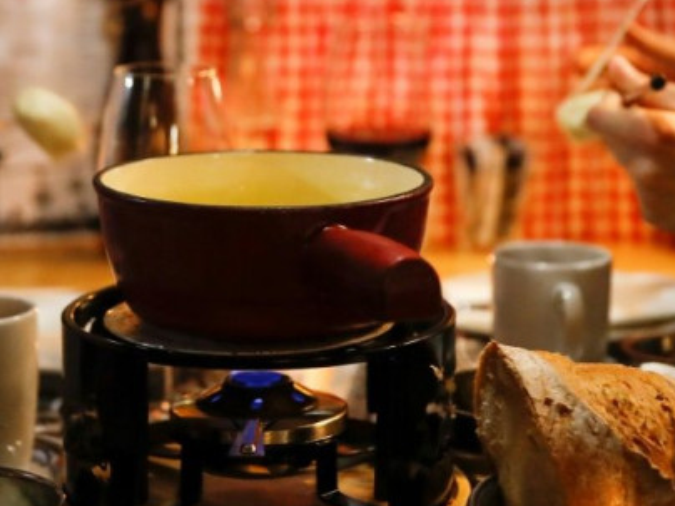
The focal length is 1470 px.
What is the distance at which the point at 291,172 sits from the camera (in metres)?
1.12

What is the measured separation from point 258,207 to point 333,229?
0.16 feet

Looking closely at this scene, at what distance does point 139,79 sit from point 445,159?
108 centimetres

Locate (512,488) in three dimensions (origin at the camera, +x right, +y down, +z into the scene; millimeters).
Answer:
(108, 146, 920)

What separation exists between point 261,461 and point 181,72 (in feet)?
1.74

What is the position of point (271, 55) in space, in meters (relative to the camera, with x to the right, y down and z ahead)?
(-0.11, -0.32, 2.36)

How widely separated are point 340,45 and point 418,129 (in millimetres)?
178

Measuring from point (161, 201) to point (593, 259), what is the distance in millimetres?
681

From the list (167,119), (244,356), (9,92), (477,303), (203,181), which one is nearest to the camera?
(244,356)

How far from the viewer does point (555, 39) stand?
2371 millimetres

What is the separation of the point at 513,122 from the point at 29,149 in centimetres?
77

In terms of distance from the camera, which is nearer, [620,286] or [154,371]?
[154,371]

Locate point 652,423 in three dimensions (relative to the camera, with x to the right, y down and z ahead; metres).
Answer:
(0.19, 0.10, 0.88)

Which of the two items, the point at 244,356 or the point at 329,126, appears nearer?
the point at 244,356

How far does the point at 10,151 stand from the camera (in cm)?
221

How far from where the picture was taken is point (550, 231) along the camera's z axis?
2.40 m

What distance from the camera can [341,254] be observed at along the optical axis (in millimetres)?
878

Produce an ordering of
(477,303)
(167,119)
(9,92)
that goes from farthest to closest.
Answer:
1. (9,92)
2. (477,303)
3. (167,119)

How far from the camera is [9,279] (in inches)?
79.2

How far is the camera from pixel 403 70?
7.61ft

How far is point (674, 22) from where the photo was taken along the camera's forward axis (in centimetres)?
237

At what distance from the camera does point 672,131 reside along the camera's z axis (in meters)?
1.48

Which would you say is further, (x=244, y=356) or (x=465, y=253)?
(x=465, y=253)
